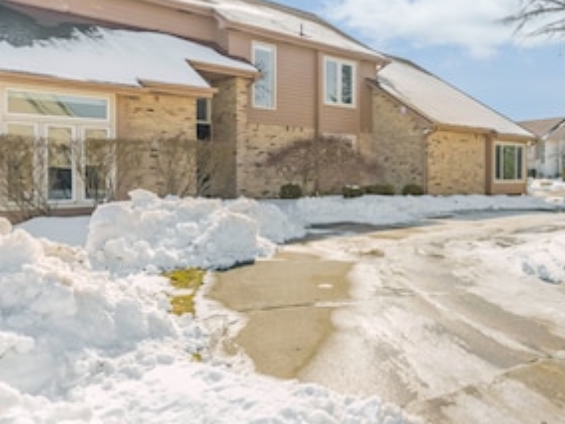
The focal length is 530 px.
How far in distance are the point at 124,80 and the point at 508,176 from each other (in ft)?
51.1

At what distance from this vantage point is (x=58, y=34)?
554 inches

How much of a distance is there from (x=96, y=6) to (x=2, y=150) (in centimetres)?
661

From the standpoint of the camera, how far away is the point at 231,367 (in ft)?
14.2

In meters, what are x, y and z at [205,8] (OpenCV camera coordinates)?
(-2.17, -6.30, 17.17)

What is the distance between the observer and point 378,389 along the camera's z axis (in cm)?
384

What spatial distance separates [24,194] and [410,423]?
387 inches

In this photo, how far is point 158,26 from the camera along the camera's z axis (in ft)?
55.6

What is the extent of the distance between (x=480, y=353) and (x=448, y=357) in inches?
11.8

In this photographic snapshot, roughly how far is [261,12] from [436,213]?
396 inches

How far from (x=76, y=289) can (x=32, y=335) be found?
0.52m

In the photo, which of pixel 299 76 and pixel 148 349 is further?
pixel 299 76

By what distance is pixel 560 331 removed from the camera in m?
4.73

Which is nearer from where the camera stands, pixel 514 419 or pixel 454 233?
pixel 514 419

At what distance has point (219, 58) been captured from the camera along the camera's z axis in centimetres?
1627

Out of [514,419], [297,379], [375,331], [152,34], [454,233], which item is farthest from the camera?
[152,34]

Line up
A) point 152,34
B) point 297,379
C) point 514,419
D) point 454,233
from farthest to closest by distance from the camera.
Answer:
point 152,34 → point 454,233 → point 297,379 → point 514,419

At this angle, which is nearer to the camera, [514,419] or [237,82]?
[514,419]

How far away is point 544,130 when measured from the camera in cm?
5422

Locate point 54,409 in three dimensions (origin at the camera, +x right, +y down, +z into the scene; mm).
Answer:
(-1104, 1005, 3226)

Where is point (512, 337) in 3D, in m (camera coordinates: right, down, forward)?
(2.16, 1.20, 4.69)

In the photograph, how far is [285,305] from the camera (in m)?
5.91

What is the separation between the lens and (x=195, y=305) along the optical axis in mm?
6044
